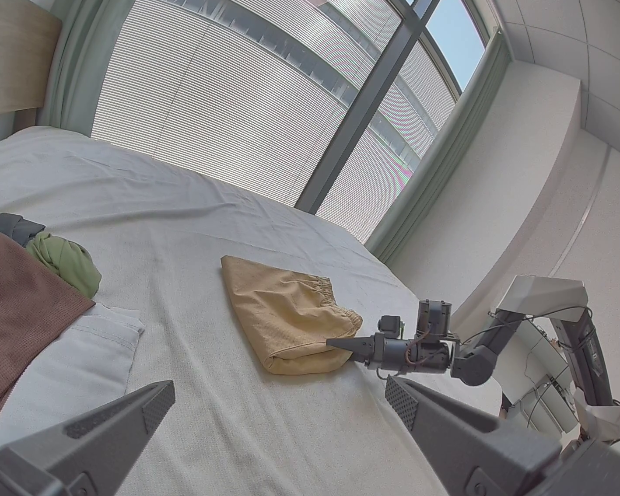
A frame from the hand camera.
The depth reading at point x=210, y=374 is 24 centimetres.
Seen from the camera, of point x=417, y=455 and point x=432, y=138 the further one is point x=432, y=138.
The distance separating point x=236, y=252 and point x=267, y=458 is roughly 44 centimetres.
